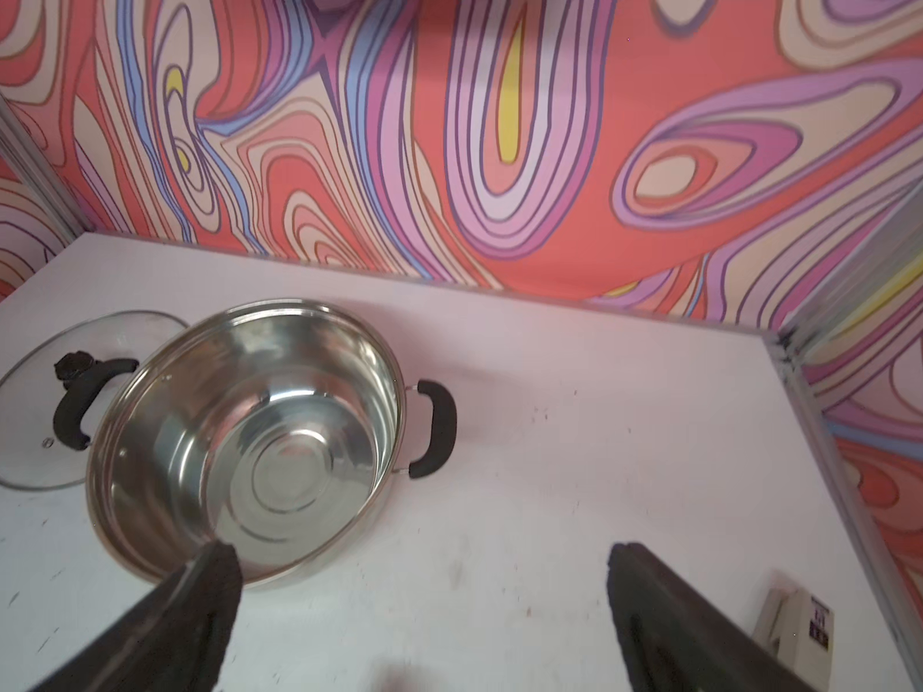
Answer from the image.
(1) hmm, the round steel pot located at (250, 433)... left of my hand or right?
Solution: left
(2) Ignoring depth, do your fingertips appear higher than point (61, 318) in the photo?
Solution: no
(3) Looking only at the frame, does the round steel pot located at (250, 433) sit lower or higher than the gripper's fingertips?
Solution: higher
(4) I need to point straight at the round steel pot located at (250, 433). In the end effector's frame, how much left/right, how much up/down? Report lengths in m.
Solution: left 0.213 m, then down 0.202 m
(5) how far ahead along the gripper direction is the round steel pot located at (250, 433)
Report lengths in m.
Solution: 0.299 m
